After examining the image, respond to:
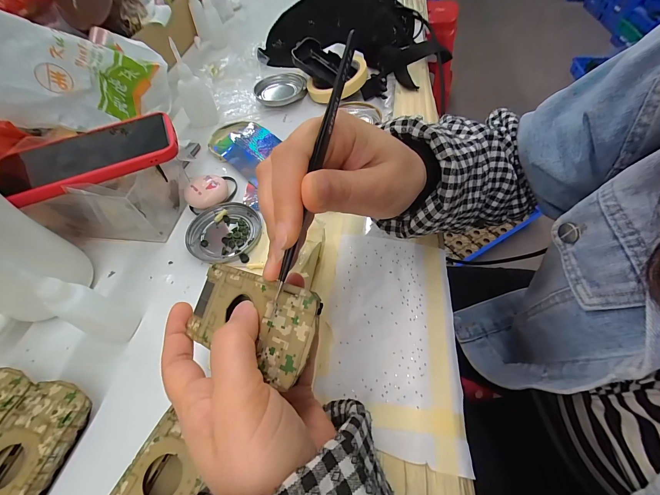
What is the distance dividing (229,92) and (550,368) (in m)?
0.581

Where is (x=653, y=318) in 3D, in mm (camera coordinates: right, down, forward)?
(163, 36, 147)

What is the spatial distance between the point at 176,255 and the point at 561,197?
0.387 metres

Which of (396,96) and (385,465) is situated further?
(396,96)

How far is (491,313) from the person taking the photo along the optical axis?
0.425 metres

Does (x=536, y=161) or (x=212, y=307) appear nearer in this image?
(x=212, y=307)

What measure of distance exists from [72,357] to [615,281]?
42.7 centimetres

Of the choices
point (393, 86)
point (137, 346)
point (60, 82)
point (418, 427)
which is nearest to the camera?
point (418, 427)

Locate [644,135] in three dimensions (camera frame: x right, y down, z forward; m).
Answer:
(0.215, -0.077, 0.199)

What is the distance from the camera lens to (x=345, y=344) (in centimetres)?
24.7

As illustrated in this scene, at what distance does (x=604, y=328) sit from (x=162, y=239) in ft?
1.325

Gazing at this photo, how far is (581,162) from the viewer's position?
0.235 metres

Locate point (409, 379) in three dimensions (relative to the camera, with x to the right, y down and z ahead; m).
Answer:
(0.062, 0.103, 0.228)

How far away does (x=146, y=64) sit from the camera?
383 mm

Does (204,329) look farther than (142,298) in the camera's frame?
No

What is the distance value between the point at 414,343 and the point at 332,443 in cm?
14.8

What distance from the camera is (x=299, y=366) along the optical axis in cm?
13.5

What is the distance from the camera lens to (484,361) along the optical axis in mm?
386

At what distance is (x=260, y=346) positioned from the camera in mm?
147

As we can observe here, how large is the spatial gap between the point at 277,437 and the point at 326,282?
173mm

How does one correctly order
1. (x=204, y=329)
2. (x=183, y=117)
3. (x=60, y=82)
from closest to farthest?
(x=204, y=329) → (x=60, y=82) → (x=183, y=117)

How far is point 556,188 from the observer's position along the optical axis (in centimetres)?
27.1

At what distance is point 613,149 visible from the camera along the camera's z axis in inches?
8.48
